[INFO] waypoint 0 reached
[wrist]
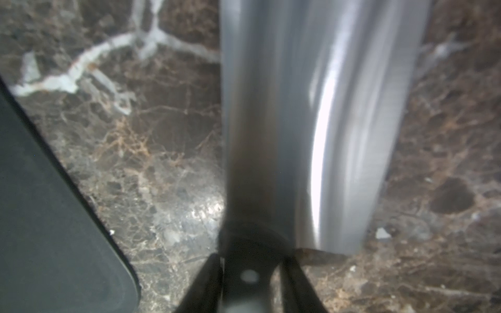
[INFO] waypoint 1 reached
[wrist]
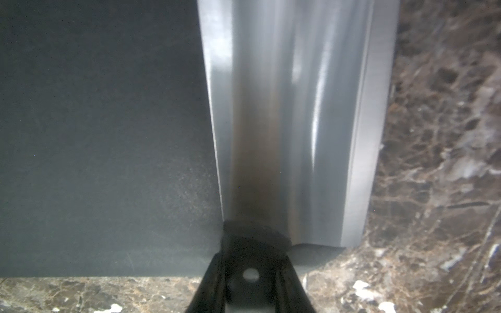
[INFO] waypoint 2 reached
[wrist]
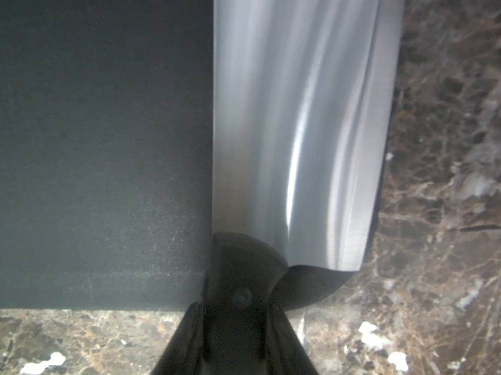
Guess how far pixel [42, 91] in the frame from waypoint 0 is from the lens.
0.074m
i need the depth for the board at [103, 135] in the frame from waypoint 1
0.079m
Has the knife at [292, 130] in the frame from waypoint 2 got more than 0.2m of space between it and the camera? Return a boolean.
false
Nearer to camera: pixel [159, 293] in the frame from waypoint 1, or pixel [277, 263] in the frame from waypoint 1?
pixel [277, 263] in the frame from waypoint 1
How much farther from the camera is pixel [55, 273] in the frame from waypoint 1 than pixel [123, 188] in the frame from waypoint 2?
0.026m
